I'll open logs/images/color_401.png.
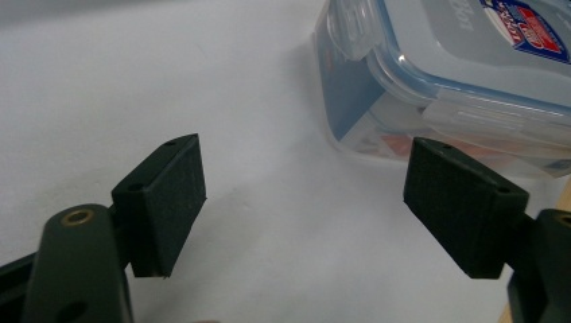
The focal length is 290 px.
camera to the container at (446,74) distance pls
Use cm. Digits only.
12.0
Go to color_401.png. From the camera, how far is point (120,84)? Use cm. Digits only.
14.9
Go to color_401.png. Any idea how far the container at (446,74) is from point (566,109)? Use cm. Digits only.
6.0
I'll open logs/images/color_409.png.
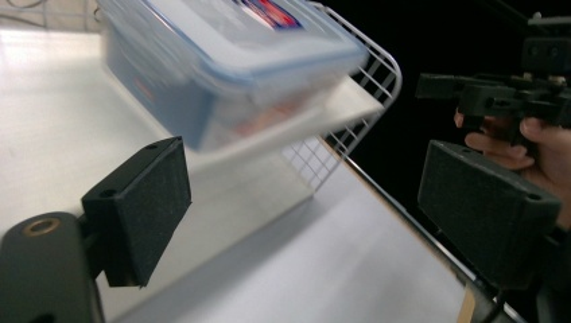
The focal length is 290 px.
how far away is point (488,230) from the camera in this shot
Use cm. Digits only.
7.6
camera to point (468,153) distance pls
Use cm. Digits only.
8.8
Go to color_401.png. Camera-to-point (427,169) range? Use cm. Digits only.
9.7
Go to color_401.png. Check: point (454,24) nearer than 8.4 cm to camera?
no
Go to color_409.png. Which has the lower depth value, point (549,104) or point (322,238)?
point (549,104)
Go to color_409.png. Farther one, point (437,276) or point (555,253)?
point (437,276)
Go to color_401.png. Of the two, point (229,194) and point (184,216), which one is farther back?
point (229,194)
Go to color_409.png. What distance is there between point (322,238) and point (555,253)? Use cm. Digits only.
40.6
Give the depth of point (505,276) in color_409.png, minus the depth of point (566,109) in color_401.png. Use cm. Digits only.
-5.6
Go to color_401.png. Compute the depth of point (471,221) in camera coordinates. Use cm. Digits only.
8.0
